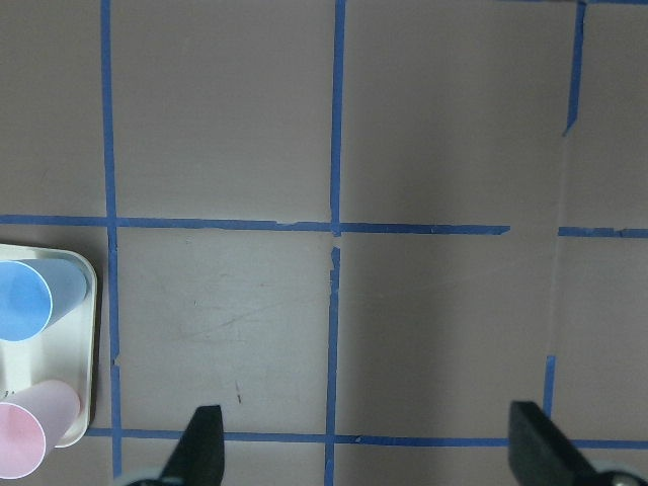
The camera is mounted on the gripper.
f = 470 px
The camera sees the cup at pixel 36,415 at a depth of 17.6 inches.
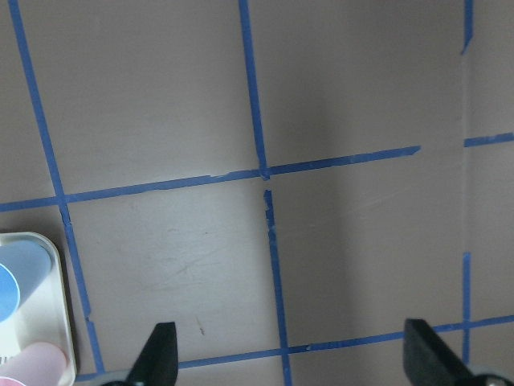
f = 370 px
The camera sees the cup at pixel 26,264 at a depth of 15.5 inches.
